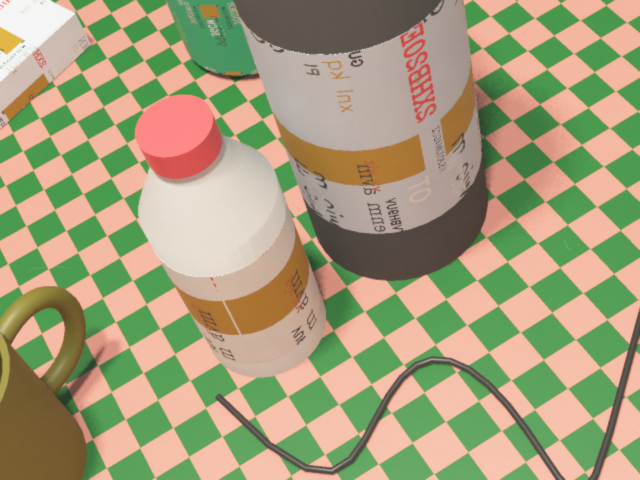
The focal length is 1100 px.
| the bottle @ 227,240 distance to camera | 43 centimeters |
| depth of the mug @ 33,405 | 46 centimeters |
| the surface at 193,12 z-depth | 58 centimeters |
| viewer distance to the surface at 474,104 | 48 centimeters |
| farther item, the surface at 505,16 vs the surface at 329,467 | the surface at 505,16 |
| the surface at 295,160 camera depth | 48 centimeters |
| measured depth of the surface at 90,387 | 53 centimeters |
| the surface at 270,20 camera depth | 40 centimeters |
